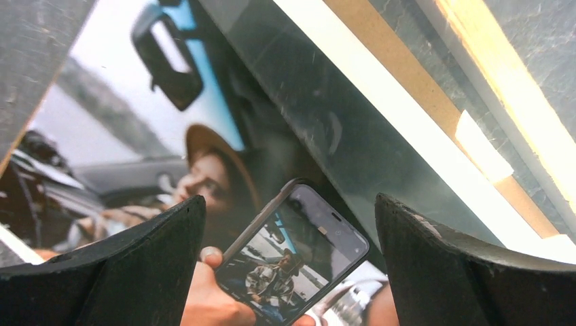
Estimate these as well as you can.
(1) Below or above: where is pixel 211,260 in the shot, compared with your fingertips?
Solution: below
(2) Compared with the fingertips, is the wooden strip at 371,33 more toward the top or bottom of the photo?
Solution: top
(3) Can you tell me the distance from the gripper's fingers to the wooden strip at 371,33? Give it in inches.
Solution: 3.7 inches
